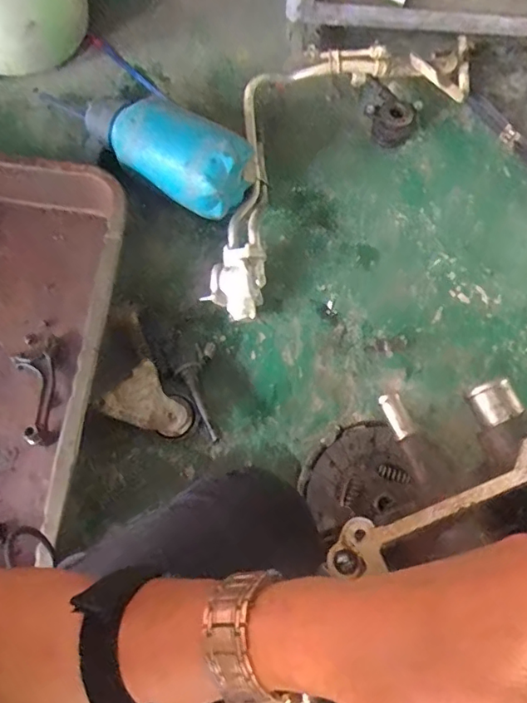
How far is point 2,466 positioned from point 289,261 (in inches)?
21.34

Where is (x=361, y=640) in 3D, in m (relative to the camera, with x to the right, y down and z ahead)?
(0.034, 0.099, 0.187)

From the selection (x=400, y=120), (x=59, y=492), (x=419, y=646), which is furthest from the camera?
(x=400, y=120)

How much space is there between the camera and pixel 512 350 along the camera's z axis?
87.0 centimetres

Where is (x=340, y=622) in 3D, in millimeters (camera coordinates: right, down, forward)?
(27, 96, 192)

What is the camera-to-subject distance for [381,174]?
37.38 inches

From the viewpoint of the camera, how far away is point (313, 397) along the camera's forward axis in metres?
0.825

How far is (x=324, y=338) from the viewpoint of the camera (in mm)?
859

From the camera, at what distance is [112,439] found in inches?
29.98

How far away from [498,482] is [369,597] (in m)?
0.131

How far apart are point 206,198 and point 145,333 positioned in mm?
220

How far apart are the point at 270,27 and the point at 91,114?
0.430 metres

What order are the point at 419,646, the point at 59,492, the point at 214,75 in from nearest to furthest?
the point at 419,646 < the point at 59,492 < the point at 214,75

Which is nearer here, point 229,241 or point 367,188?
point 229,241

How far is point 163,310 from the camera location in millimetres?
817

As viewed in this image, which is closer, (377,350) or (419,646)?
(419,646)

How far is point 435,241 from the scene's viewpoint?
0.916 meters

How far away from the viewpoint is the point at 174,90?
977 millimetres

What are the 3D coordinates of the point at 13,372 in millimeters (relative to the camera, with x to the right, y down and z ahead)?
(-365, 31, 792)

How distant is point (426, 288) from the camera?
892 millimetres

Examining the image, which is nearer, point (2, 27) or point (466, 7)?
point (2, 27)

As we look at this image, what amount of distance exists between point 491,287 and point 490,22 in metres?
0.472

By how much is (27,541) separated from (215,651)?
65.0 cm
